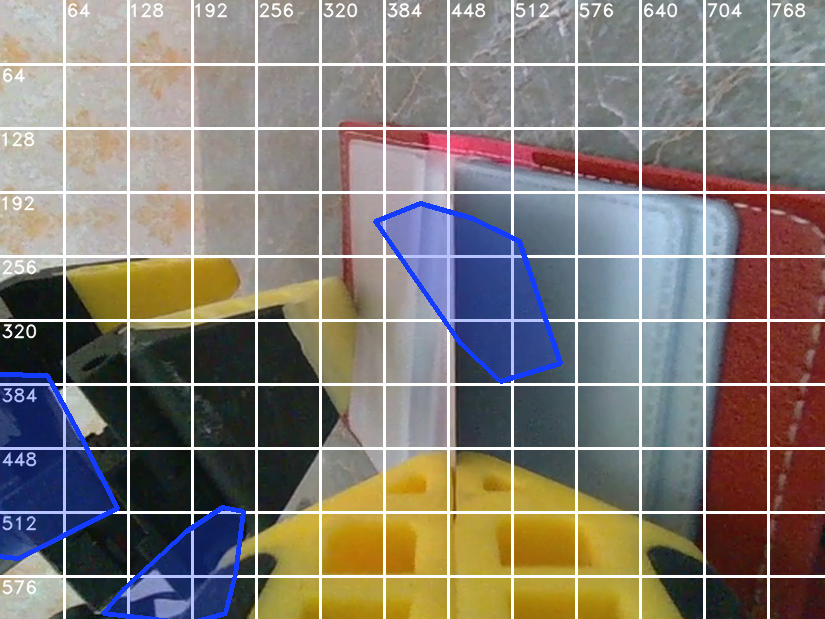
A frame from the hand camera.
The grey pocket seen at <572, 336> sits 2.9 cm from the gripper's fingertips.
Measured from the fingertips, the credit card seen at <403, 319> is 6.6 cm away.
